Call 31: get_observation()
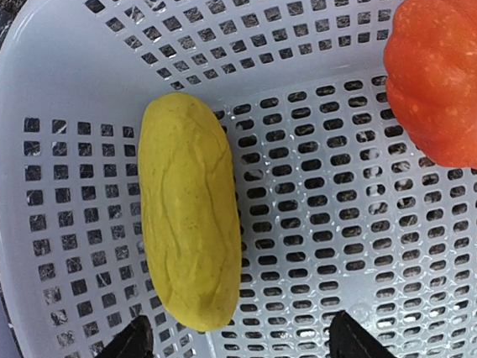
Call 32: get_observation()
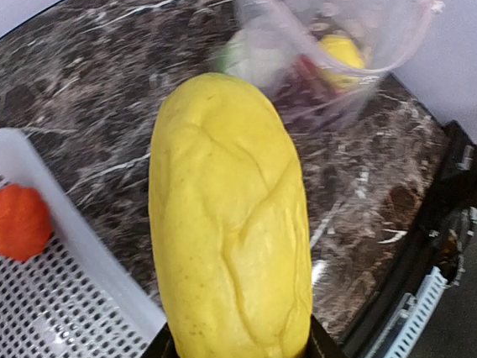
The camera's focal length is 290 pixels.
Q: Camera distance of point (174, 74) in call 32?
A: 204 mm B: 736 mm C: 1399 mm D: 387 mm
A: D
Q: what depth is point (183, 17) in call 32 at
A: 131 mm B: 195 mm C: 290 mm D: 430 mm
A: D
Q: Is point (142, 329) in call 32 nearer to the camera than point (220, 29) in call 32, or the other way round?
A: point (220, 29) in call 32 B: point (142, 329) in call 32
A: B
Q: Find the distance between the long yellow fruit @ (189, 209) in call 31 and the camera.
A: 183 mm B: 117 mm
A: B
